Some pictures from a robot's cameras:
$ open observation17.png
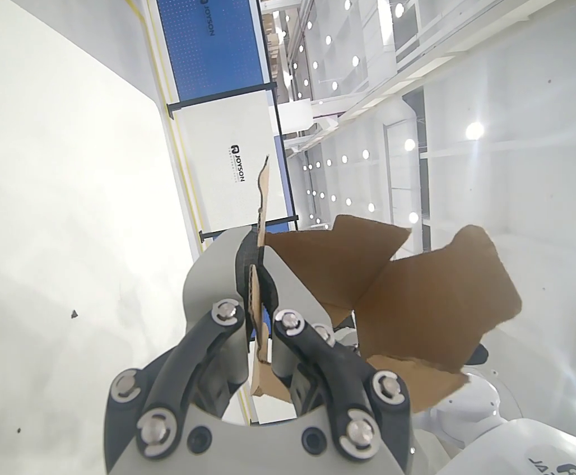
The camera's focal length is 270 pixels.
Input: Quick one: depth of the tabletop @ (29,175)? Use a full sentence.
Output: Along the camera's viewing axis, the tabletop @ (29,175) is 0.7 feet out.
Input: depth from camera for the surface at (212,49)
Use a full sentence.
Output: In this image, the depth of the surface at (212,49) is roughly 8.9 feet.
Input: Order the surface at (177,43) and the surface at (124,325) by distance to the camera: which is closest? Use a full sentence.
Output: Looking at the surface at (177,43) and the surface at (124,325), what sits nearer the lens is the surface at (124,325).
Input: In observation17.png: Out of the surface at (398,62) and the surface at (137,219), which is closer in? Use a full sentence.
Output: Between the surface at (137,219) and the surface at (398,62), the nearer to the camera turns out to be the surface at (137,219).
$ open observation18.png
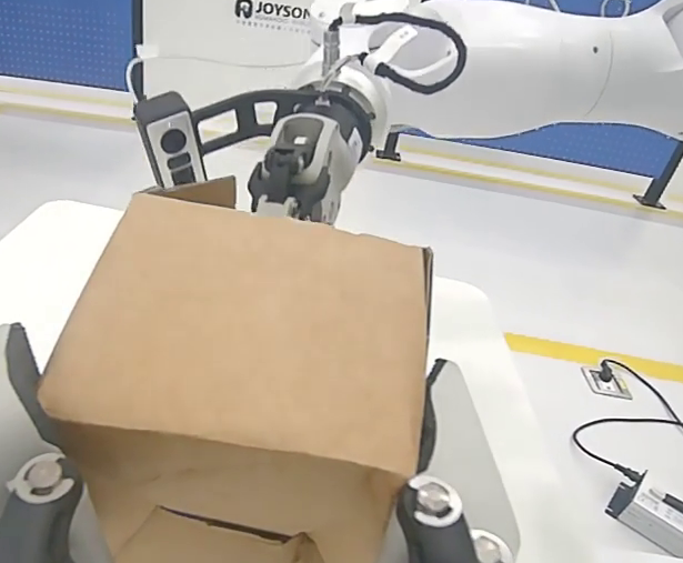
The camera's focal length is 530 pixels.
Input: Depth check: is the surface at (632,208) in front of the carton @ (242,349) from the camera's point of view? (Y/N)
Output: N
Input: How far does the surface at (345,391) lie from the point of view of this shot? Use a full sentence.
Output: The z-distance from the camera to the surface at (345,391) is 0.4 feet.
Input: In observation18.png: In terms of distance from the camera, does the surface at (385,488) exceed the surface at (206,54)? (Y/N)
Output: N
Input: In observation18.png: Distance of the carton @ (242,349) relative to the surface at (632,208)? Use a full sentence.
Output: Taking depth into account, the surface at (632,208) and the carton @ (242,349) are 11.5 feet apart.
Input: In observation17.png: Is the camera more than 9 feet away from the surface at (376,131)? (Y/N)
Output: Y
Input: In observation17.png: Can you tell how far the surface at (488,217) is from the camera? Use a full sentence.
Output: The surface at (488,217) appears at a camera distance of 13.5 feet.
